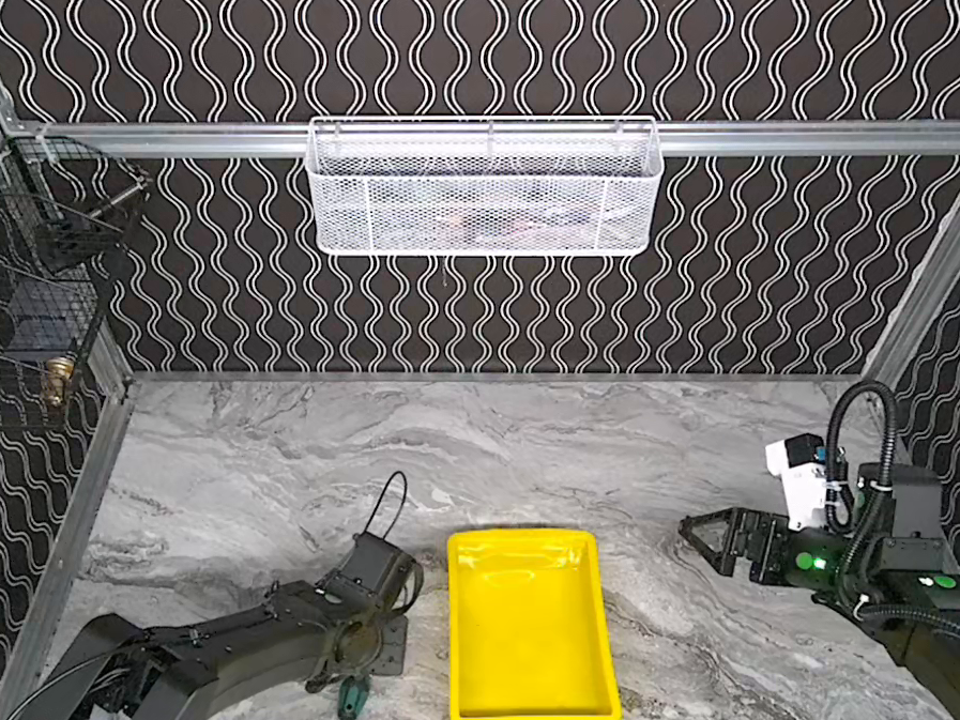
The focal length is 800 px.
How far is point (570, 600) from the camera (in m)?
1.009
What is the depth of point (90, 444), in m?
1.207
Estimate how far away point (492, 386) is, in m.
1.225
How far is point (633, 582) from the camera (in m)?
1.007
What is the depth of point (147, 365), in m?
1.267
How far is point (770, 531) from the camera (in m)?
0.729
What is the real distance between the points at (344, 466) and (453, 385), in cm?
22.2
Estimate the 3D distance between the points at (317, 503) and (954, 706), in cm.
76.3
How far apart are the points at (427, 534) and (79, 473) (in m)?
0.533
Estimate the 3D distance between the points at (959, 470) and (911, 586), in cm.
58.1
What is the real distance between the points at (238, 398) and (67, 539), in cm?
30.9
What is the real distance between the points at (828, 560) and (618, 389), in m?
0.556
